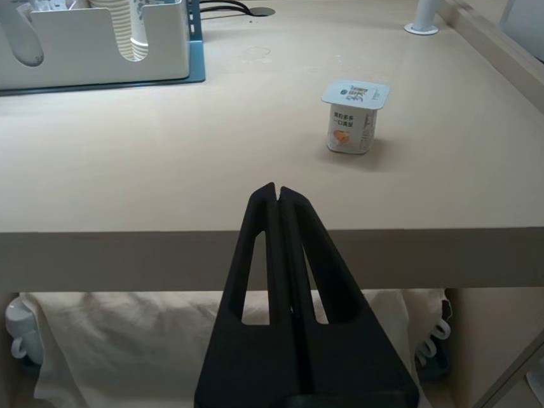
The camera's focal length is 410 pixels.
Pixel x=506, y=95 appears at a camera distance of 57.6 centimeters.
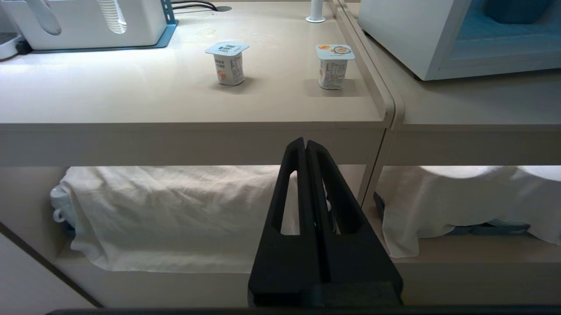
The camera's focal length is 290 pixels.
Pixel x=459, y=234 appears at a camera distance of 85.9 centimeters.
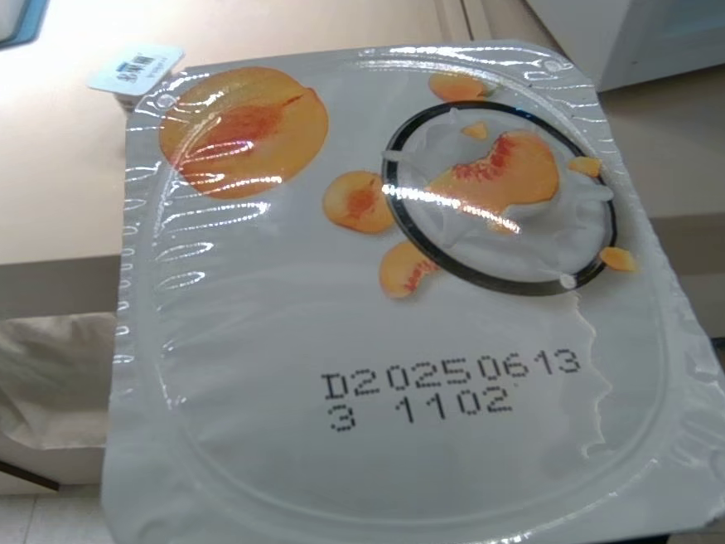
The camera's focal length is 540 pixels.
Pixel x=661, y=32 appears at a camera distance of 39.7 centimeters.
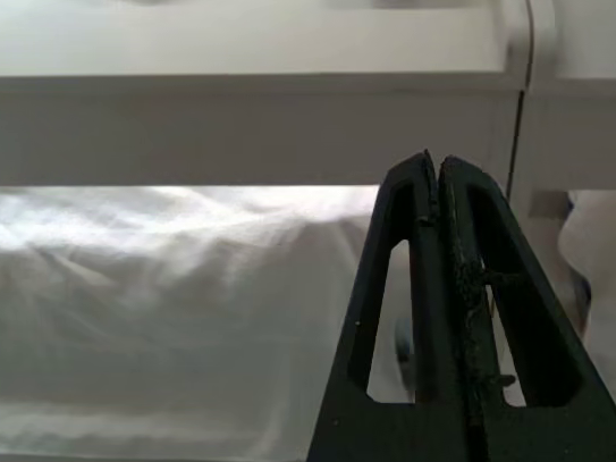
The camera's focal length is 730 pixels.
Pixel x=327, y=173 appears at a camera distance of 51.2 centimeters.
